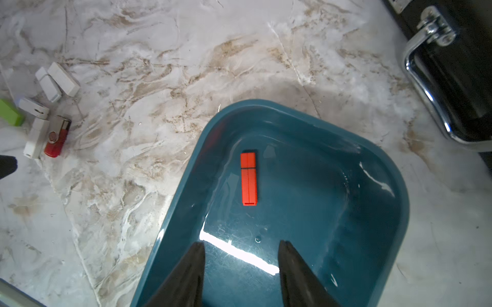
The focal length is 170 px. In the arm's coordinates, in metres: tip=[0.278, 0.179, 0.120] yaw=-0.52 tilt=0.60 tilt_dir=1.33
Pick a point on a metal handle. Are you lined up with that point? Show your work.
Metal handle: at (426, 87)
Where the gripper would land, going straight down: (260, 211)
Error right in the image: about 0.166 m
Error up in the image: about 0.119 m
Image right, in the arm's axes = (cos(yaw), sin(yaw)) = (cos(-0.52), sin(-0.52)) = (0.868, -0.497)
Image up, in the arm's axes = (-sin(yaw), cos(yaw)) = (0.497, 0.868)
Move = error right * image right + error up * image up = 0.166 * (0.868, -0.497) + 0.119 * (0.497, 0.868) = (0.203, 0.021) m
Goal = tip + move = (0.278, 0.179) + (0.203, 0.021) = (0.481, 0.200) m
Distance to move = sqrt(0.203^2 + 0.021^2) = 0.204 m
Lined up (within 0.02 m)? 0.204 >= 0.02, so no
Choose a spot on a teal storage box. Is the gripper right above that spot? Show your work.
Teal storage box: at (332, 212)
Where the gripper would land, going straight down: (260, 211)
Error right in the image: about 0.077 m
Error up in the image: about 0.001 m
Image right, in the arm's axes = (cos(yaw), sin(yaw)) = (cos(-0.52), sin(-0.52)) = (0.868, -0.497)
Image up, in the arm's axes = (-sin(yaw), cos(yaw)) = (0.497, 0.868)
Move = error right * image right + error up * image up = 0.077 * (0.868, -0.497) + 0.001 * (0.497, 0.868) = (0.067, -0.037) m
Goal = tip + move = (0.278, 0.179) + (0.067, -0.037) = (0.345, 0.142) m
Distance to move = sqrt(0.067^2 + (-0.037)^2) = 0.077 m
Lined up (within 0.02 m)? 0.077 >= 0.02, so no
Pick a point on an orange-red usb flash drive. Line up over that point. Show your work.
Orange-red usb flash drive: at (249, 178)
Where the gripper would land, going straight down: (260, 211)
Error right in the image: about -0.011 m
Error up in the image: about 0.034 m
Image right, in the arm's axes = (cos(yaw), sin(yaw)) = (cos(-0.52), sin(-0.52)) = (0.868, -0.497)
Image up, in the arm's axes = (-sin(yaw), cos(yaw)) = (0.497, 0.868)
Move = error right * image right + error up * image up = -0.011 * (0.868, -0.497) + 0.034 * (0.497, 0.868) = (0.007, 0.035) m
Goal = tip + move = (0.278, 0.179) + (0.007, 0.035) = (0.285, 0.214) m
Distance to move = sqrt(0.007^2 + 0.035^2) = 0.036 m
Lined up already (within 0.02 m)? 0.036 >= 0.02, so no
